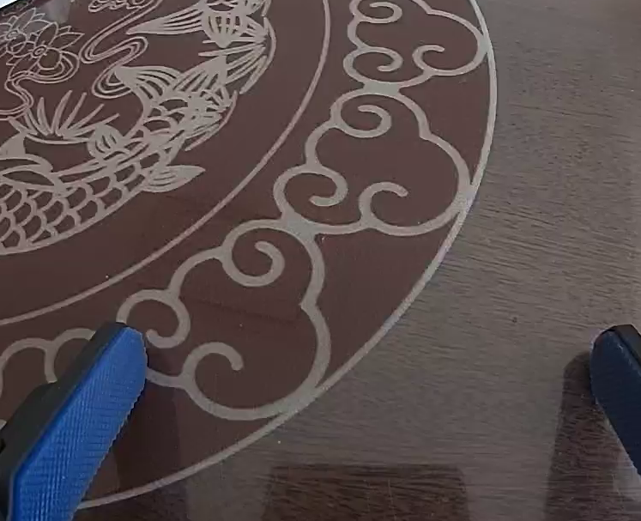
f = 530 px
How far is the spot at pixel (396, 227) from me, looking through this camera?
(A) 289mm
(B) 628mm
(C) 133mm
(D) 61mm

C

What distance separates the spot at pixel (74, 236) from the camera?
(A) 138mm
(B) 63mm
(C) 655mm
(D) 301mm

A

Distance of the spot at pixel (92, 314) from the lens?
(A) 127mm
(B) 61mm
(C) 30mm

A

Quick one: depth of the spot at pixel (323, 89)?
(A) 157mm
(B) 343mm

A

